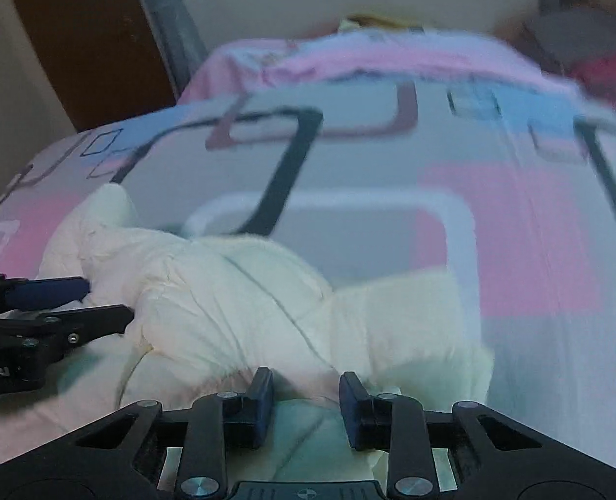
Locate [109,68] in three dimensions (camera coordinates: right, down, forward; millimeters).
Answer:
(-1072, -1029, 1607)

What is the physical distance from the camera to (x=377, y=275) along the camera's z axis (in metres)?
0.220

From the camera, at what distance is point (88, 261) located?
0.615 feet

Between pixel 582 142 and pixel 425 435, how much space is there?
375 mm

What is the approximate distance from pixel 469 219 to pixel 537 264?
5.9 centimetres

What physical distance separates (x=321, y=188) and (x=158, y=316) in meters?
0.177

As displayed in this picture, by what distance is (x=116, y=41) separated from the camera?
4.899ft

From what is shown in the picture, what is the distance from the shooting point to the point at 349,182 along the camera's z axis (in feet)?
0.949

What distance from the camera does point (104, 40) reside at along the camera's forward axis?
4.867 ft

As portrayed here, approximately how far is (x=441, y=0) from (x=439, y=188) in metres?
1.609

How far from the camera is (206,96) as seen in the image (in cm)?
92.2

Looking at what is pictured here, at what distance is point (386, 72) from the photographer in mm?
516

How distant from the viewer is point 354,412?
94 millimetres

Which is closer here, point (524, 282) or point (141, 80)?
point (524, 282)

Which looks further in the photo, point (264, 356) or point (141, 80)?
point (141, 80)

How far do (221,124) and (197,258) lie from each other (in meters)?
0.289

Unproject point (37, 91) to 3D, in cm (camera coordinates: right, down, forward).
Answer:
(-165.3, -104.3, 164.2)

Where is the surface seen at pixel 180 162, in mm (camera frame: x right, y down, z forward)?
(-132, -94, 359)

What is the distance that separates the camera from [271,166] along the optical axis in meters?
0.325

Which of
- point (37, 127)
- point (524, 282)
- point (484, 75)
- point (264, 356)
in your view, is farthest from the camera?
point (37, 127)

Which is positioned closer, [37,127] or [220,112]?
[220,112]

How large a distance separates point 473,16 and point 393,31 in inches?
44.87

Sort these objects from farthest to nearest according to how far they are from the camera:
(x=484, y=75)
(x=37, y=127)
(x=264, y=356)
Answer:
(x=37, y=127), (x=484, y=75), (x=264, y=356)
